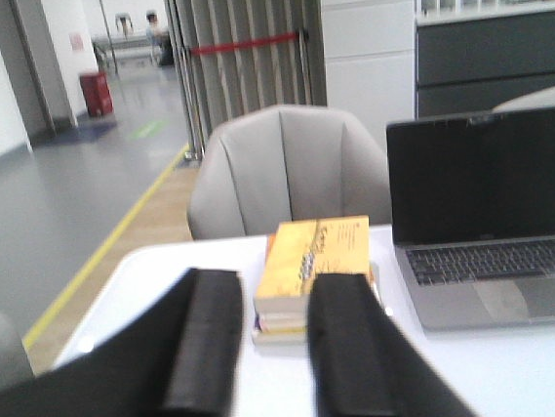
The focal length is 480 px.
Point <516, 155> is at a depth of 73.6 cm.
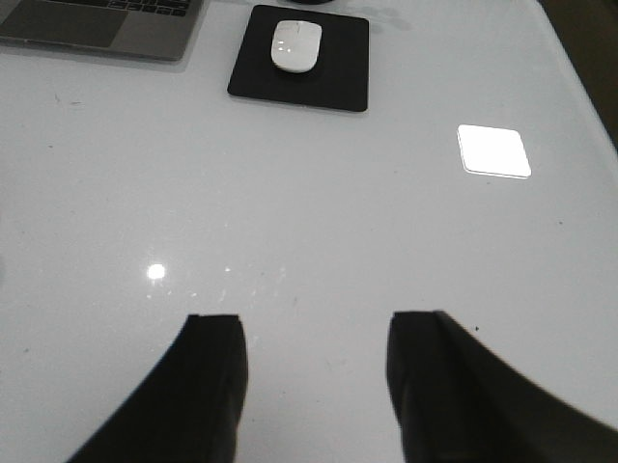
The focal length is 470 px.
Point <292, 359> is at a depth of 36.0 cm.
